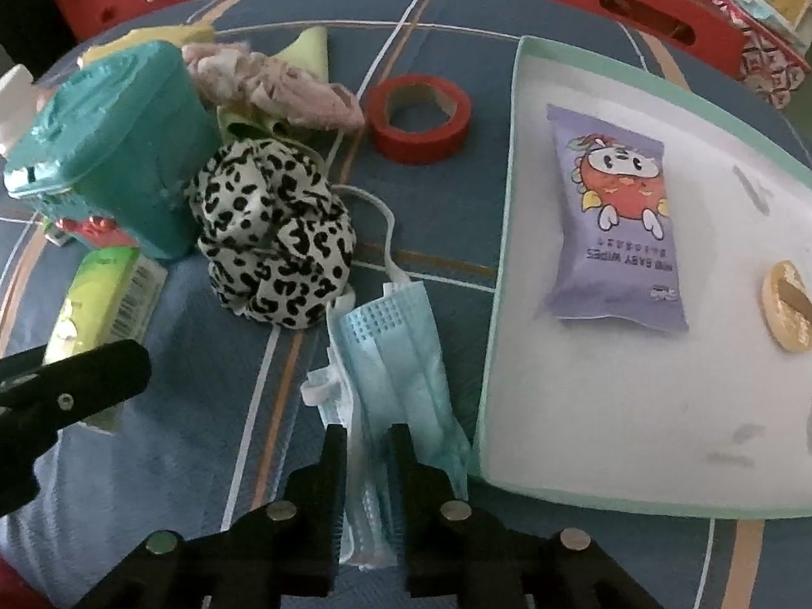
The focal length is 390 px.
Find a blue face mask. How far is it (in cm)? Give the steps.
Pixel: (381, 378)
Edges: (302, 389), (441, 357)
Apparent size = √((441 − 302)² + (389 − 357)²) = 143 px
True size ≈ 4.6 cm
Depth = focal length × true size / apparent size = 390 × 4.6 / 143 = 12.5 cm
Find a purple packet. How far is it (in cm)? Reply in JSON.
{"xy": [617, 258], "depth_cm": 12.0}
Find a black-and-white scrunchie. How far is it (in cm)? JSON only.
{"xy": [277, 241], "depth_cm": 12.9}
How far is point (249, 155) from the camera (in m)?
0.12
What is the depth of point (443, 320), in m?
0.14
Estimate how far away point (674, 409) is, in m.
0.12
